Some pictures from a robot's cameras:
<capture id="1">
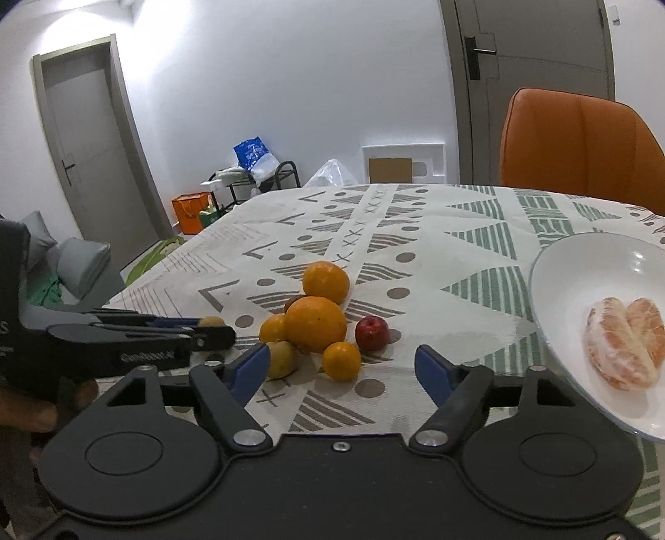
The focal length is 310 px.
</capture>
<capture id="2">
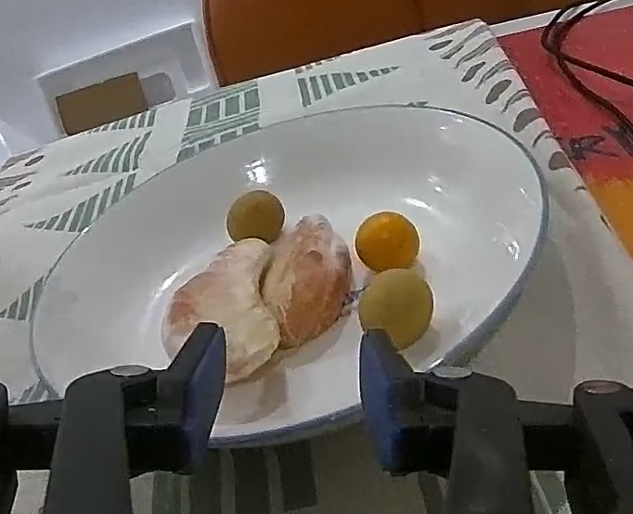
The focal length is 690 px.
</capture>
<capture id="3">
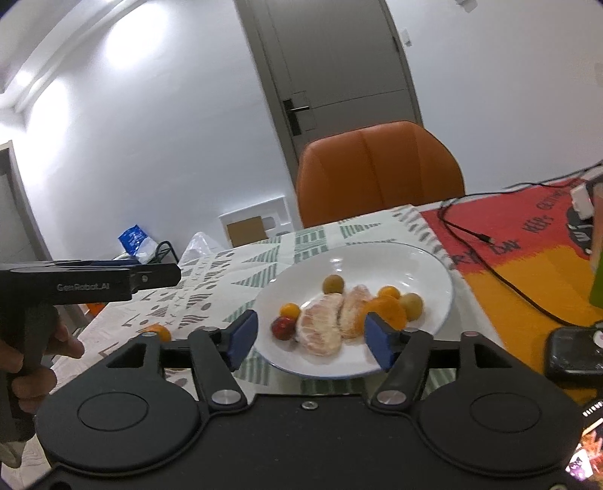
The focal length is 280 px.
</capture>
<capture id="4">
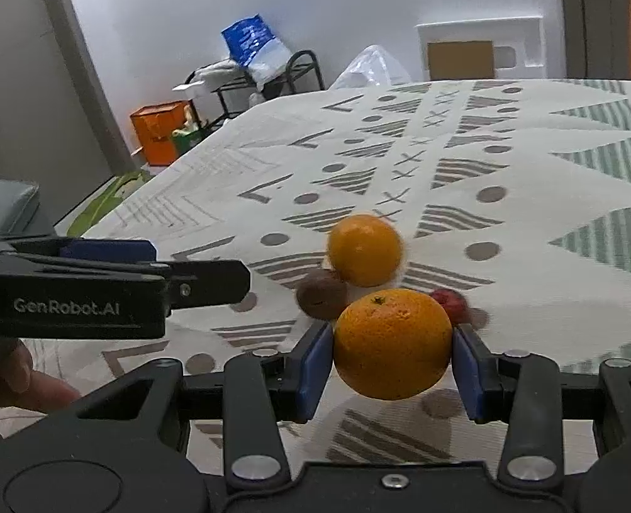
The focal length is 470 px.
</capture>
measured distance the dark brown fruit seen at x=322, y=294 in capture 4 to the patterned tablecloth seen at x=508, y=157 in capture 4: 6.1 in
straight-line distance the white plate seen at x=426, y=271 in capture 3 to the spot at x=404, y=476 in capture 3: 10.4 in
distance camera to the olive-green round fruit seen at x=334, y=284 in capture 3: 12.7 in
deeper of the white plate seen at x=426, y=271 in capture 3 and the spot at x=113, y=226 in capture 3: the spot at x=113, y=226 in capture 3
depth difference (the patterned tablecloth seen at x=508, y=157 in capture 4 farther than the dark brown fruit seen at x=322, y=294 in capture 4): 2.2 in
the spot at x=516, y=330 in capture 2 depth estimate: 9.2 in
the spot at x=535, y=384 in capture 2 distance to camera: 8.4 in
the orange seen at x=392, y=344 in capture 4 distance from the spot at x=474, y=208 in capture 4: 6.3 in
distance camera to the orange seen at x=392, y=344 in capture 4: 5.1 in
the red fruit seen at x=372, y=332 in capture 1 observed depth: 8.0 in
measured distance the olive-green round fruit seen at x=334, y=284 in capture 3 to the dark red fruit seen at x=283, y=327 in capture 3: 3.3 in
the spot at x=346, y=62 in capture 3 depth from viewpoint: 55.1 in
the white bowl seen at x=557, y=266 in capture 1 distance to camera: 7.8 in
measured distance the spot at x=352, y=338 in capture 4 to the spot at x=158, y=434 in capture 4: 2.9 in
